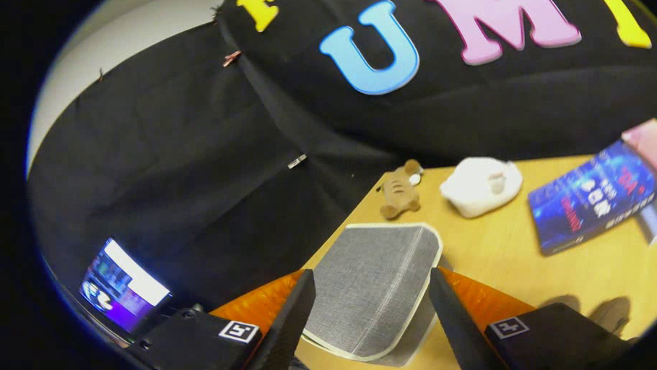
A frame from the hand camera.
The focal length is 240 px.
sensor-to-spot at pixel (268, 155) distance (cm) = 120
the spot at pixel (273, 81) camera depth (cm) = 108
the spot at pixel (476, 45) ↔ the spot at pixel (505, 216) distance (cm) = 52
